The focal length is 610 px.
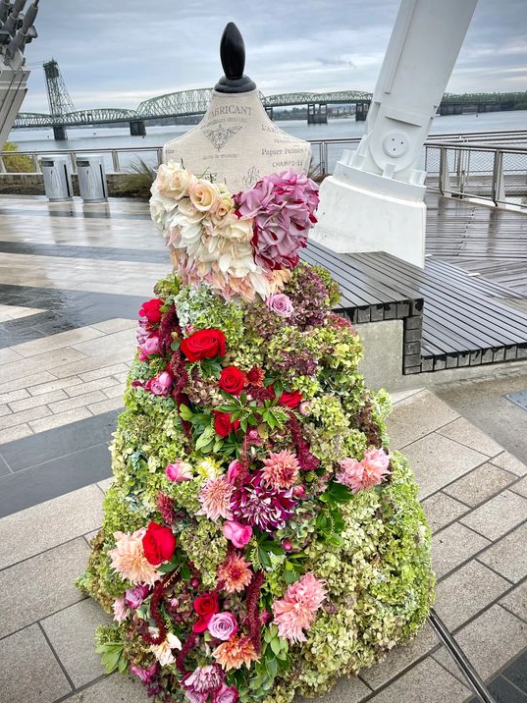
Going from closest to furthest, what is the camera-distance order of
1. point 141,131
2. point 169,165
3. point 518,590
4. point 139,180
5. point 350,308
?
point 169,165
point 518,590
point 350,308
point 139,180
point 141,131

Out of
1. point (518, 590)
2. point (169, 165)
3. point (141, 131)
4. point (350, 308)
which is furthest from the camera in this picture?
point (141, 131)

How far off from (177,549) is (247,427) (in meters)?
0.48

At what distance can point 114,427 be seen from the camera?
4.06m

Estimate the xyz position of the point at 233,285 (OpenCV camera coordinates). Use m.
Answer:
(-0.10, -0.22, 2.00)

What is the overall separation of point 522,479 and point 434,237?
5.86m

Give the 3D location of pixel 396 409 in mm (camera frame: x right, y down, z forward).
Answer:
(896, 391, 4136)

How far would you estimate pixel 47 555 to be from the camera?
289 centimetres

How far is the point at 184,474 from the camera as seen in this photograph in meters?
2.00

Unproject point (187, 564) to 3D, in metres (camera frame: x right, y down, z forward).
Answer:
(-0.25, 0.71, 2.07)

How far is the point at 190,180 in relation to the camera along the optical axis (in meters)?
1.93

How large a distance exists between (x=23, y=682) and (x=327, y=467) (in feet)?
4.47

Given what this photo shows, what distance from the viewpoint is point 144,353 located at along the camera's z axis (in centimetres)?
223

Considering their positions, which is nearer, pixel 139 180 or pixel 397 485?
pixel 397 485

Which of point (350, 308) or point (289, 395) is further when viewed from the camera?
point (350, 308)

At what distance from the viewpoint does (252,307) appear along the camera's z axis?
6.78 ft

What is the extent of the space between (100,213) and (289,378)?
12.4 meters

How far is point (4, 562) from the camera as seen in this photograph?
286 centimetres

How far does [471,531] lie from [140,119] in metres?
20.1

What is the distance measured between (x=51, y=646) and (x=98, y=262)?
7.10 metres

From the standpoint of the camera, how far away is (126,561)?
2045 millimetres

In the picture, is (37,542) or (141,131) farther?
(141,131)

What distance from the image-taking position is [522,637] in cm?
234
